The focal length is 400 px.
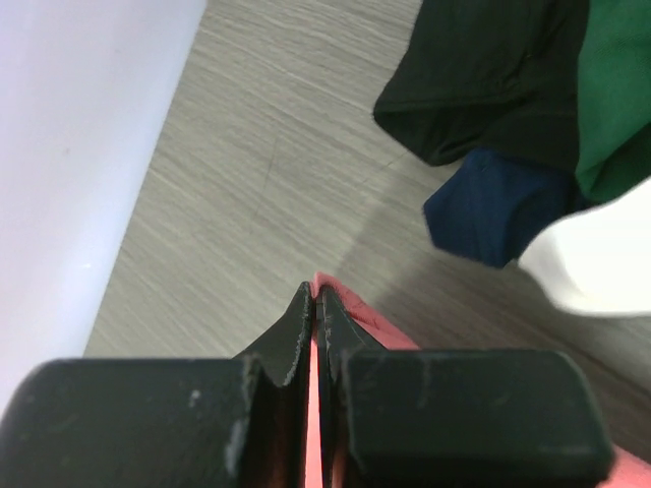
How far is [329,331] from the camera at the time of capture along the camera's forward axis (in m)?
0.098

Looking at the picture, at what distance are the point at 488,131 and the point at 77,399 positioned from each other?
7.17 inches

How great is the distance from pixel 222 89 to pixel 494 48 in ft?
0.675

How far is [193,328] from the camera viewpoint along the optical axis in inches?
13.22

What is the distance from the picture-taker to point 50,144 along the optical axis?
0.963 ft

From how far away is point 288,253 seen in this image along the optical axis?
0.950 feet

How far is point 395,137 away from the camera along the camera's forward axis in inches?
9.62

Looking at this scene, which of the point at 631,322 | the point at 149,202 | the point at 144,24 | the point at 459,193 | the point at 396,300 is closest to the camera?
the point at 459,193

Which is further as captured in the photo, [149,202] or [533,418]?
[149,202]

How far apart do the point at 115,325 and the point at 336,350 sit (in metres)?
0.364

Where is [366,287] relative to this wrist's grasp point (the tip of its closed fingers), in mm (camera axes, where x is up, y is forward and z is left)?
(-9, 115, -30)

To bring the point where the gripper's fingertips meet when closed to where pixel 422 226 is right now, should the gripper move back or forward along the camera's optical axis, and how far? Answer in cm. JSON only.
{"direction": "forward", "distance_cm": 9.6}

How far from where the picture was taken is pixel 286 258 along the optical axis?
290mm

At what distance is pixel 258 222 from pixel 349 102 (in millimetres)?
108

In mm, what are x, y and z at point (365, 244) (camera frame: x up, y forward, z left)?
(1, 262, -26)

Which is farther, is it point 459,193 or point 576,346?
point 576,346

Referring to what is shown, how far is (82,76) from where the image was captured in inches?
11.27

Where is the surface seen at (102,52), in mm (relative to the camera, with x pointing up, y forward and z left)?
(141, 288, 163)

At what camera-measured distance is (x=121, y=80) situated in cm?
31.0

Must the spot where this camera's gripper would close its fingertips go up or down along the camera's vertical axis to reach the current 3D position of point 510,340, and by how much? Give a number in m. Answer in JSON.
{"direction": "down", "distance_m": 0.035}

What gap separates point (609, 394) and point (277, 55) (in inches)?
11.47

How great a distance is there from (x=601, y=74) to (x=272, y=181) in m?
0.212

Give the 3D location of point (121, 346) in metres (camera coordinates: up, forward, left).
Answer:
(-0.096, 0.380, 0.196)

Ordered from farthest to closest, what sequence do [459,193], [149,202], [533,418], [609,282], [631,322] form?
1. [149,202]
2. [631,322]
3. [459,193]
4. [609,282]
5. [533,418]

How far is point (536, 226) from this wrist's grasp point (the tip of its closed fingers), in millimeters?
97

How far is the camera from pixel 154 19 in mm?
303

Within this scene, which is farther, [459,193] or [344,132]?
[344,132]
